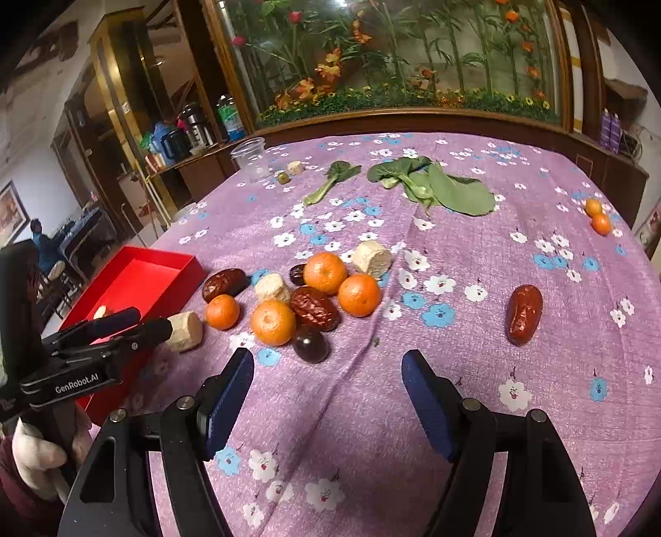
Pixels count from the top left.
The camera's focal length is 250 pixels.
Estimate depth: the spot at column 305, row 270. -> About 8.8 inches.
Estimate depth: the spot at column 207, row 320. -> About 8.7 inches.
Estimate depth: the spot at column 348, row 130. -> About 44.4 inches.
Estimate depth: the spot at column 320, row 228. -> About 12.1 inches.
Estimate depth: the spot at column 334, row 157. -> About 19.8 inches.
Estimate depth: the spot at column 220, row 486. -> About 4.8 inches.
